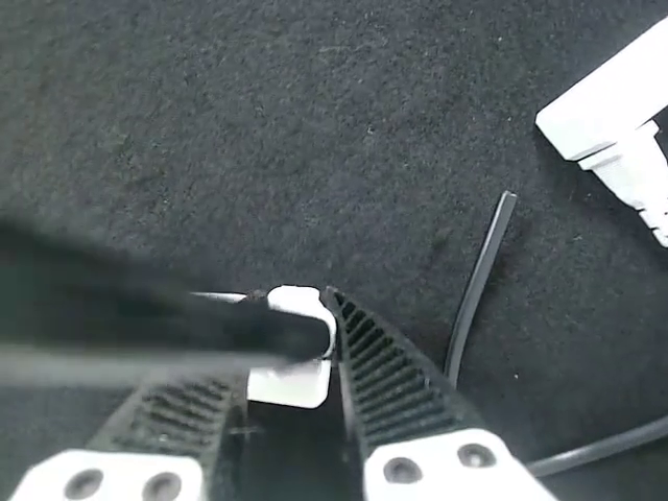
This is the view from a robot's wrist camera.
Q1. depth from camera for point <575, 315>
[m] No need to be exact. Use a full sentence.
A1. The estimated depth of point <575, 315> from the camera is 0.15 m.

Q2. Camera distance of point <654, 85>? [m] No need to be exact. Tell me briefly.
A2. The camera is separated from point <654, 85> by 0.14 m.

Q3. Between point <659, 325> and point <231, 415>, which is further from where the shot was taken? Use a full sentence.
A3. As for point <231, 415> and point <659, 325>, the farther away is point <659, 325>.

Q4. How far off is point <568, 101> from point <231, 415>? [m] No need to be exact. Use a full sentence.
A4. A straight line from point <231, 415> to point <568, 101> would be 0.13 m long.

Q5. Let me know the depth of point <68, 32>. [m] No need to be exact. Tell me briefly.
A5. The distance between the lens and point <68, 32> is 0.19 m.

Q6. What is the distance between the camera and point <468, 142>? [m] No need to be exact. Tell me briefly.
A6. The picture puts point <468, 142> at a depth of 0.16 m.

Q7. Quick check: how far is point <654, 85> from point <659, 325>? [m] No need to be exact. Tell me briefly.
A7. From point <654, 85> to point <659, 325> it is 0.07 m.

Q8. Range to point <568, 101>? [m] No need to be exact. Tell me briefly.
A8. Judging by eye, point <568, 101> is 0.15 m from the camera.

